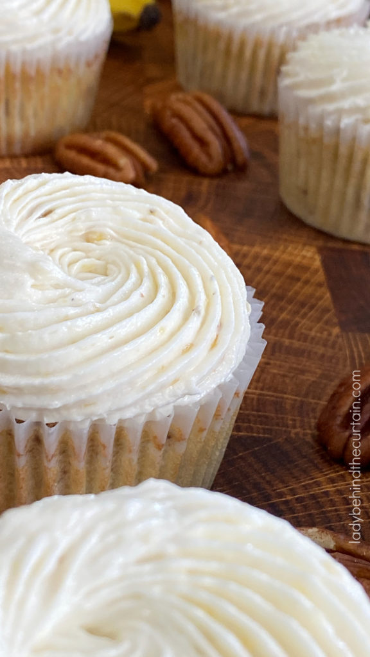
the pecan half seen at [105, 156] span: 31 mm
viewer distance to the pecan half seen at [105, 156]: 366 mm
